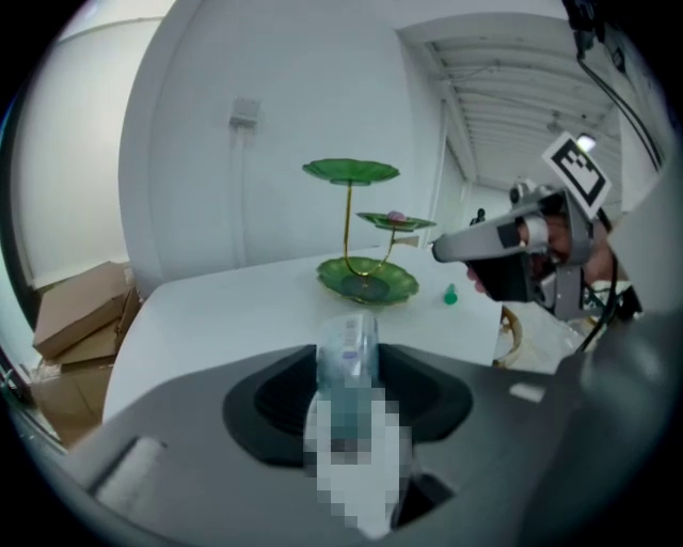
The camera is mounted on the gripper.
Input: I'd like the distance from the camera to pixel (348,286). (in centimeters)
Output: 39.2
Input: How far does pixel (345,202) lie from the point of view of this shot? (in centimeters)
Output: 78.3
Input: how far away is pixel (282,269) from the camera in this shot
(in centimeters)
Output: 48.7
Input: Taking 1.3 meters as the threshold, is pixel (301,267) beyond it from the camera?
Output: no
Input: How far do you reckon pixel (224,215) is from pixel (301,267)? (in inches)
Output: 12.2
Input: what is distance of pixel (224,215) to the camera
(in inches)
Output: 17.4
